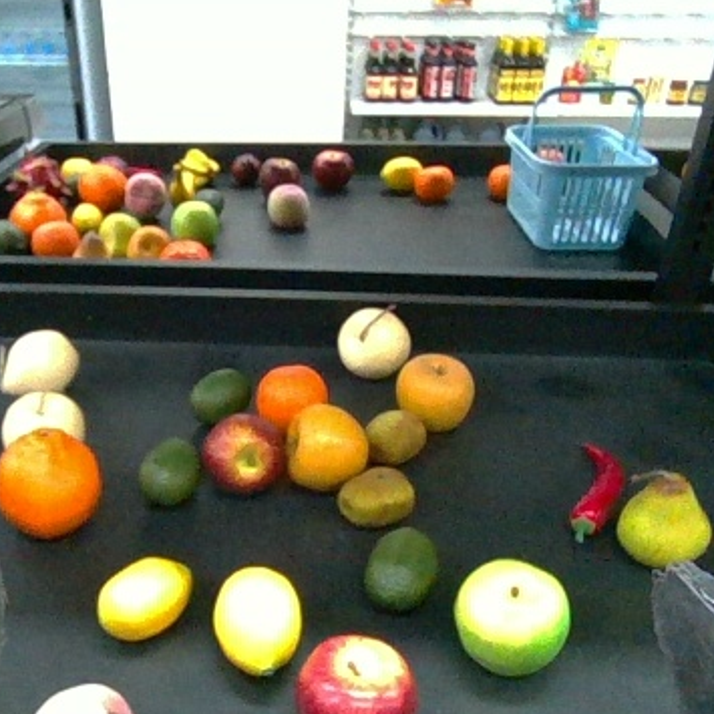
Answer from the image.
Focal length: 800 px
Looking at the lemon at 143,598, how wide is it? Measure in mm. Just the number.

71

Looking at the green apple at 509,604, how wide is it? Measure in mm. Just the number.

83

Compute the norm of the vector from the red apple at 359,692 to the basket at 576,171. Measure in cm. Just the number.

110.3

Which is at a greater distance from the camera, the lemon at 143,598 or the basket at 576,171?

basket

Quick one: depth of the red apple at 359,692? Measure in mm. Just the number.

515

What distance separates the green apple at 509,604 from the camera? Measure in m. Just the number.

0.587

